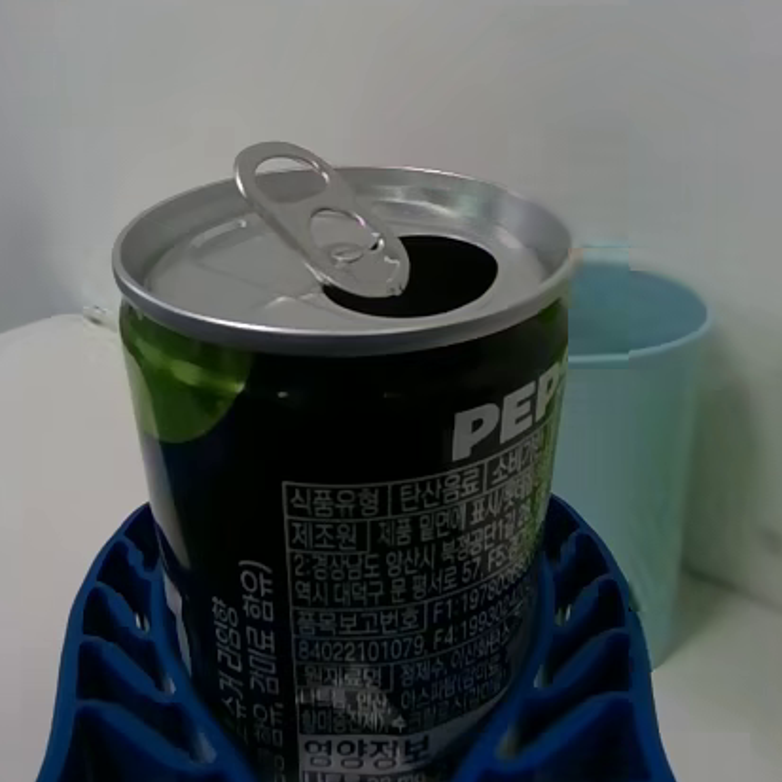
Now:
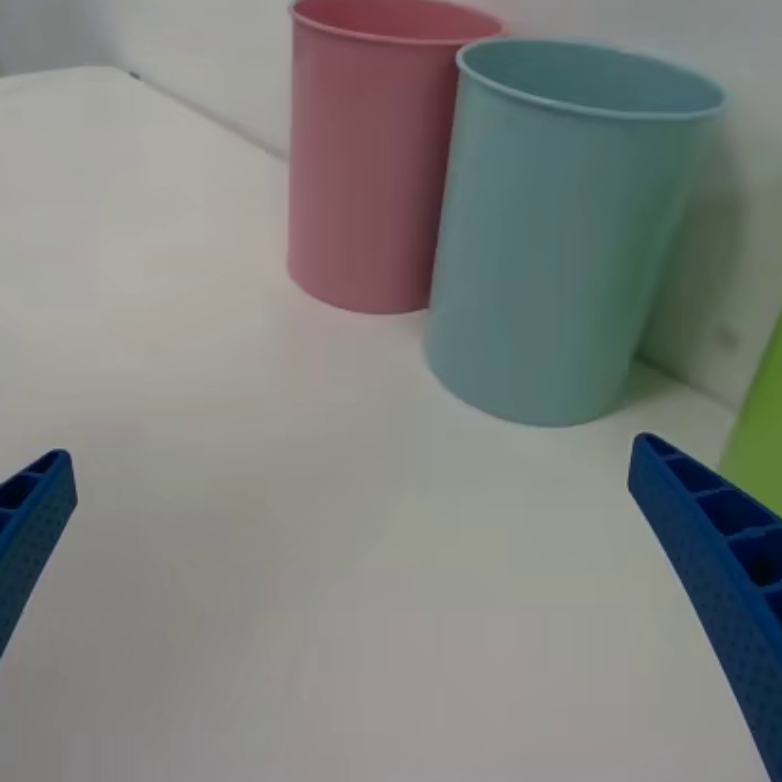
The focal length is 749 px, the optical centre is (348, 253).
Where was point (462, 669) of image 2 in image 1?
out of view
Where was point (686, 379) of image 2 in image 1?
[744, 590]
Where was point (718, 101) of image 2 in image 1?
[700, 309]
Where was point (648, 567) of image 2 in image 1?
out of view
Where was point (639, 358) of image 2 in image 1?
[684, 573]
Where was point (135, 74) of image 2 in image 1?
[98, 325]
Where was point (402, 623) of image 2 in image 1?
out of view
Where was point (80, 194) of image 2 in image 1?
[54, 483]
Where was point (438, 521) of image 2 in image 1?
out of view
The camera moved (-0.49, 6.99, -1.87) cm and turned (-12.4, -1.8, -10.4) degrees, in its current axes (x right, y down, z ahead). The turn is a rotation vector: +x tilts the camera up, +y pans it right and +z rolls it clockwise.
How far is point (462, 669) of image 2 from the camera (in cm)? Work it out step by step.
In image 1: out of view, so can't triangulate
Depth ≈ 34.6 cm
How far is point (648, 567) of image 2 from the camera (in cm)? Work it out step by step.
In image 1: out of view, so can't triangulate
Depth ≈ 40.3 cm
